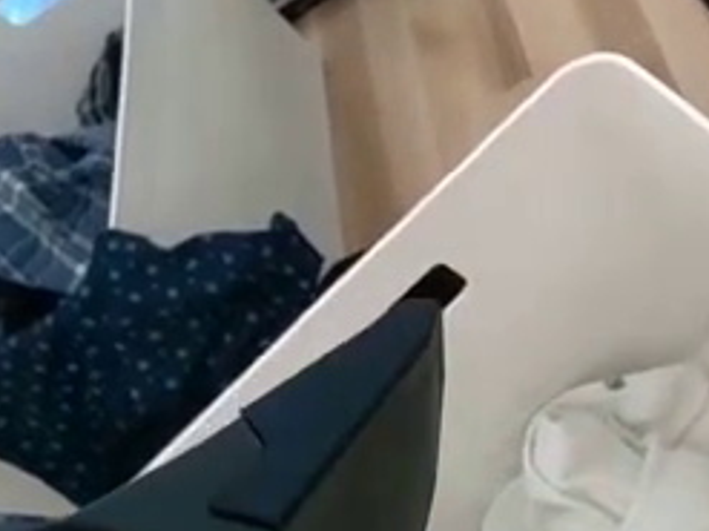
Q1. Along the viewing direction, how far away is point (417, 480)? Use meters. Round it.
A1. Maybe 0.10 meters.

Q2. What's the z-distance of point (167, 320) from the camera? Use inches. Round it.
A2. It's roughly 18 inches from the lens.

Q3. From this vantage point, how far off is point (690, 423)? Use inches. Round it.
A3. The camera is 17 inches from point (690, 423).

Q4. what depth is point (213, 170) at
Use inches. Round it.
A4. It's roughly 23 inches from the lens.

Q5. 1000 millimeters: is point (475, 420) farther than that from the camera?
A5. no

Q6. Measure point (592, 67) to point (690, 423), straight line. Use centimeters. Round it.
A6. Roughly 20 centimeters in a straight line.

